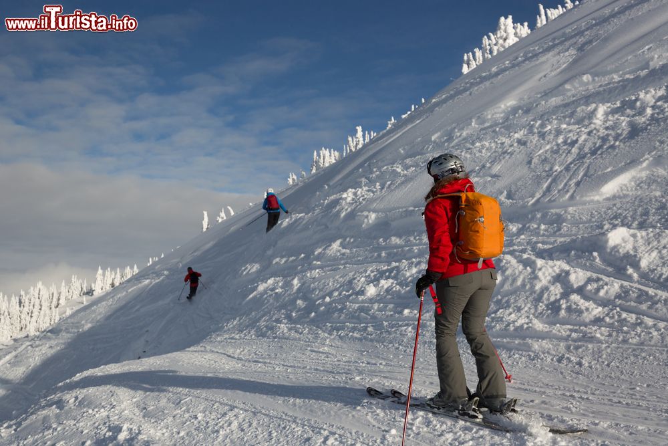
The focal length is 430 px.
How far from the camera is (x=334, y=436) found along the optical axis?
159 inches

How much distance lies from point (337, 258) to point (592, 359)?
728 centimetres

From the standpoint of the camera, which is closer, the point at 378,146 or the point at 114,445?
the point at 114,445

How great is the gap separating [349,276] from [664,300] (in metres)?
6.26

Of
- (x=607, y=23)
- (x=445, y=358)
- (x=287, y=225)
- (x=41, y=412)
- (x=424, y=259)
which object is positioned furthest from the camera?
(x=607, y=23)

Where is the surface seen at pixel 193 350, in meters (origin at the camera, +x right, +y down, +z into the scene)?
(-2.90, 2.63, 8.91)

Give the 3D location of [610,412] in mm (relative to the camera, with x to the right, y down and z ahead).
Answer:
(2652, 1821, 4148)

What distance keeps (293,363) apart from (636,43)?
637 inches

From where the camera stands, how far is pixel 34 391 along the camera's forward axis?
16.6 meters

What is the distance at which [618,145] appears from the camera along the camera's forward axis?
10.2 m

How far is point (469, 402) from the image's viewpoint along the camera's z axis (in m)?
4.05

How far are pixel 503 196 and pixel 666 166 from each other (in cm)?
328

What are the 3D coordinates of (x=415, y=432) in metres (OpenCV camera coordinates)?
(0.75, 1.91, 3.94)

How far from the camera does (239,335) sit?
32.6ft

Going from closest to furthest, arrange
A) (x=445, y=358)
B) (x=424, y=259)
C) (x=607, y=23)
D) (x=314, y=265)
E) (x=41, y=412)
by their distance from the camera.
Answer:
(x=445, y=358), (x=41, y=412), (x=424, y=259), (x=314, y=265), (x=607, y=23)

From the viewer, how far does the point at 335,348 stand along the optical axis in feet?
25.3

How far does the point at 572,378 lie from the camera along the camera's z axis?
16.7 ft

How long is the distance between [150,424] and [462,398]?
3.46 m

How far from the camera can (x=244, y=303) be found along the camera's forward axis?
1230 cm

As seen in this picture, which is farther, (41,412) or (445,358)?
(41,412)

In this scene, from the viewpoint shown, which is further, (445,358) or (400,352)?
(400,352)

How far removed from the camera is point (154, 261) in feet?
88.5

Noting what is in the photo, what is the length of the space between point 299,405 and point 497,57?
29706mm
